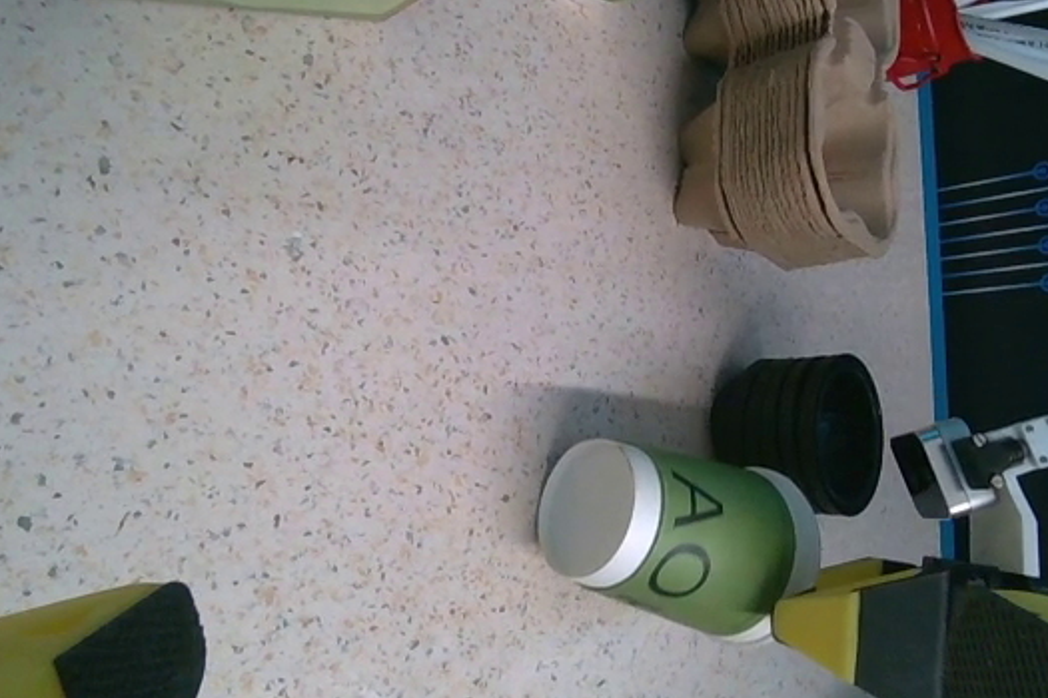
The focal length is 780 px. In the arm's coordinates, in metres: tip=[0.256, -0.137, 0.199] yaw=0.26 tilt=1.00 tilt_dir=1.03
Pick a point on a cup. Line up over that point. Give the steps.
Cup: pixel (693, 541)
Spot straight below the gripper: (83, 525)
Offset right in the picture ≈ 0.205 m
Offset up in the picture ≈ -0.013 m
Picture right, in the arm's axes = (cos(yaw), sin(yaw)) = (cos(0.26), sin(0.26)) = (0.966, 0.257)
Picture up, in the arm's axes = (-sin(yaw), cos(yaw)) = (-0.257, 0.966)
Move = offset right × picture right + offset up × picture up = 0.205 × (0.966, 0.257) + (-0.013) × (-0.257, 0.966) = (0.201, 0.040) m
Target = tip + move = (0.256, -0.137) + (0.201, 0.040) = (0.457, -0.097) m
Length of the move = √(0.201² + 0.040²) = 0.205 m
Lined up before moving (within 0.02 m)? 0.205 ≥ 0.02, so no
